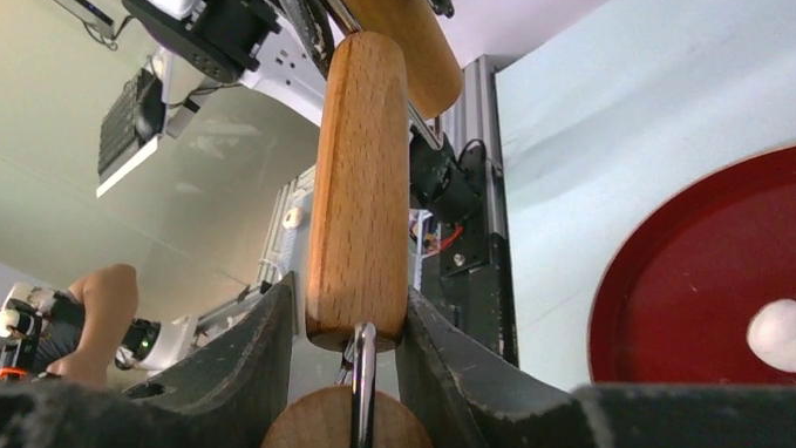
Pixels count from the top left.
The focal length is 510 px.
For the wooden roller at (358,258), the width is 2 cm.
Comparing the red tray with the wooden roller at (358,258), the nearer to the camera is the wooden roller.
